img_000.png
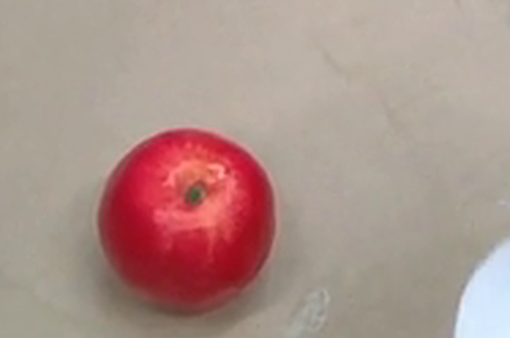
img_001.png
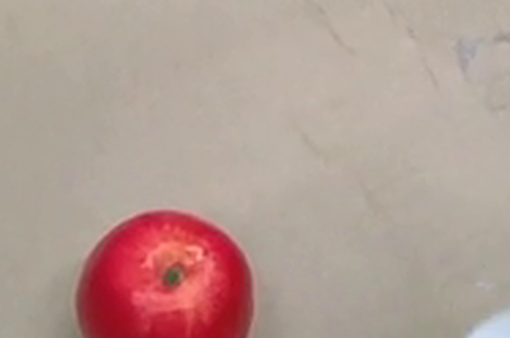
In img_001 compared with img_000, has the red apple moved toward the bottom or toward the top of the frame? toward the bottom
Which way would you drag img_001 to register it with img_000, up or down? up
